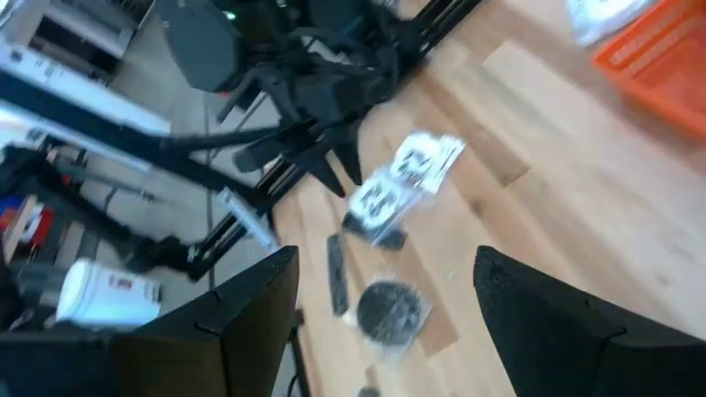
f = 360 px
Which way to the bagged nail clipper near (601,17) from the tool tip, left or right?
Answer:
right
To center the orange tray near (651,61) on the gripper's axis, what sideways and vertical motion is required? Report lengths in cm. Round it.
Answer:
right 28 cm, up 6 cm
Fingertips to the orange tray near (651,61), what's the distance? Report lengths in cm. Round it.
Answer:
around 40 cm
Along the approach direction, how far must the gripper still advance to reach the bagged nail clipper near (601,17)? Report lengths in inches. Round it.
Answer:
around 13 in
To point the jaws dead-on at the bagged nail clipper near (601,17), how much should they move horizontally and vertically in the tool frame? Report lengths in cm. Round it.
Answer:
right 26 cm, up 11 cm
